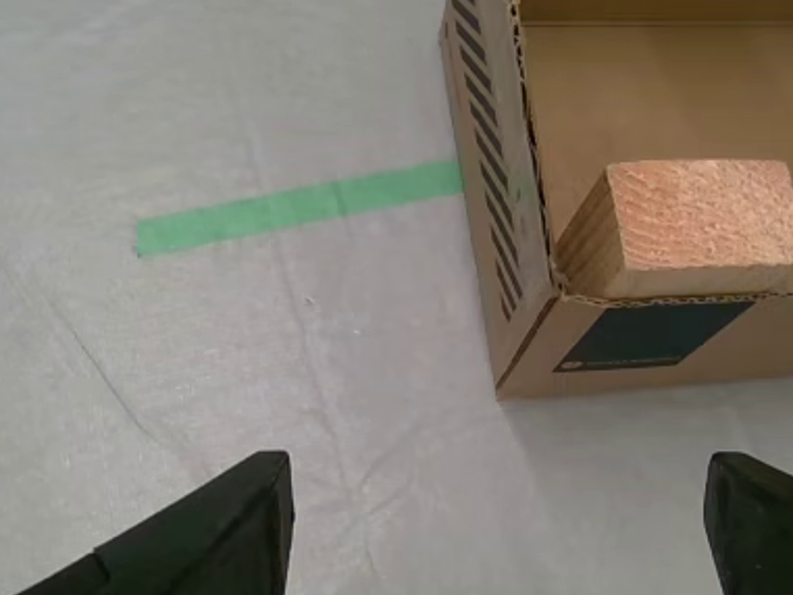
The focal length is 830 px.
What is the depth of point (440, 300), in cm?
37.0
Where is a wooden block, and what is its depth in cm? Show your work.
Position in the image: (702, 225)
Endpoints: (679, 161), (685, 295)
Apparent span = √((685 − 679)² + (295 − 161)²) = 134 px
Real span ≈ 4.1 cm
Distance = focal length × real span ÷ apparent span = 830 × 4.1 ÷ 134 = 25.4 cm
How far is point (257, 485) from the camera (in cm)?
9.2
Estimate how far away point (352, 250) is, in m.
0.374
